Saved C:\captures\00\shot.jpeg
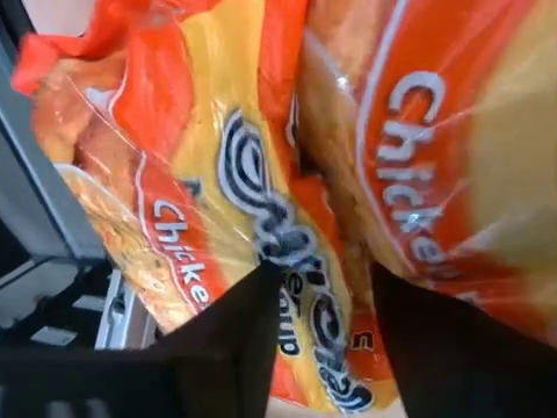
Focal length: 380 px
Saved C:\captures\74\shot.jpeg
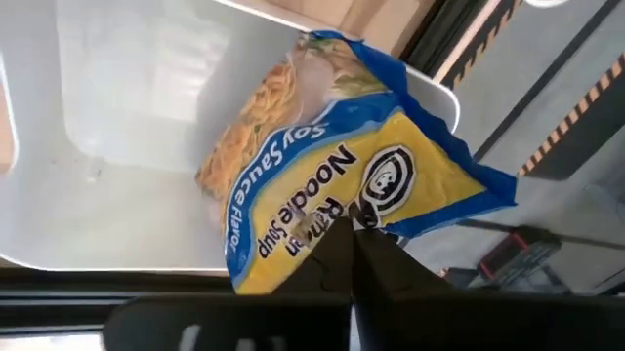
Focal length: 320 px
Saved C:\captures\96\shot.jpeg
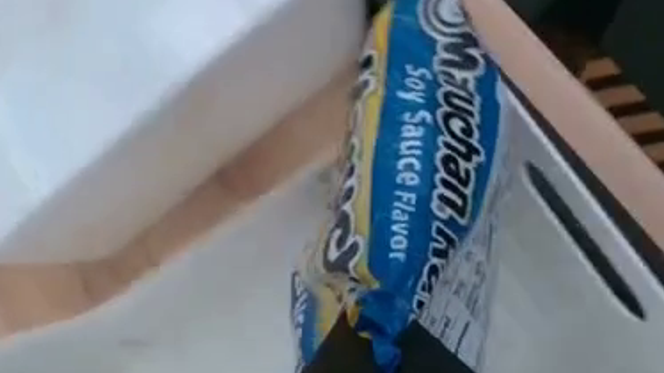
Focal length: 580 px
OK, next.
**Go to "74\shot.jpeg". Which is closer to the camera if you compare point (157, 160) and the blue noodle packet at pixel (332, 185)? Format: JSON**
{"estimate": "blue noodle packet at pixel (332, 185)"}

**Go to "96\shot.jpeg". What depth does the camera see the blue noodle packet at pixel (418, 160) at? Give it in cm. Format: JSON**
{"estimate_cm": 10.4}

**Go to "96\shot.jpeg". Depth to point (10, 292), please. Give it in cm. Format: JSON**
{"estimate_cm": 27.1}

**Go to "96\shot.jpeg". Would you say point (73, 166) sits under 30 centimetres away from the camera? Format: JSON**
{"estimate": true}

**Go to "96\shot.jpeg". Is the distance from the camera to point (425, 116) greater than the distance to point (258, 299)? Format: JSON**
{"estimate": false}

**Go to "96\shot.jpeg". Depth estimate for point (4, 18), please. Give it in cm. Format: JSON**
{"estimate_cm": 25.9}

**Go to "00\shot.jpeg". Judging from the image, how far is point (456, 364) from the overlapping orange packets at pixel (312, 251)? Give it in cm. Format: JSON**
{"estimate_cm": 3.7}

